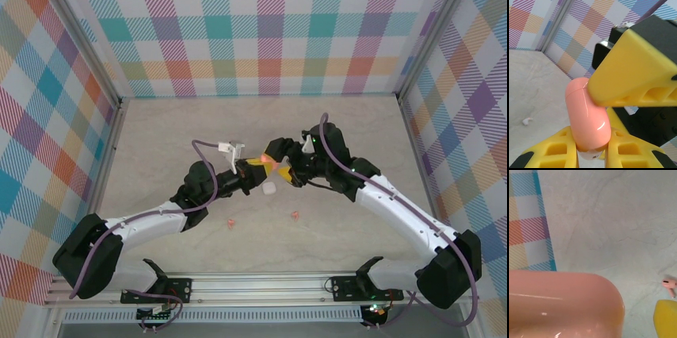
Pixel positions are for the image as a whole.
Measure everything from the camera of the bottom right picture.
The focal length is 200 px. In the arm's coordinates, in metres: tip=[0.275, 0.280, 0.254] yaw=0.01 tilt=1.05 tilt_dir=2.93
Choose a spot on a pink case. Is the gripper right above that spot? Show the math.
Pink case: pixel (552, 316)
Going straight down, the gripper lands at: (570, 311)
Gap right in the picture ≈ 0.013 m (measured in the arm's xy plane; from this camera angle, the point appears left of the landing spot)
Gap up in the picture ≈ 0.011 m (measured in the arm's xy plane; from this camera angle, the point appears below the landing spot)
Picture right, in the arm's axes = (cos(yaw), sin(yaw)) = (cos(0.01), sin(0.01)) = (1.000, 0.010)
Picture up, in the arm's axes = (-sin(yaw), cos(yaw)) = (-0.010, 1.000)
Move = gap right × picture right + gap up × picture up = 0.013 × (1.000, 0.010) + 0.011 × (-0.010, 1.000) = (0.013, 0.011) m
Target = tip + move = (0.275, 0.280) + (0.013, 0.011) = (0.288, 0.291) m
Distance to move = √(0.013² + 0.011²) = 0.017 m
Lined up (within 0.02 m)? 0.017 < 0.02, so yes
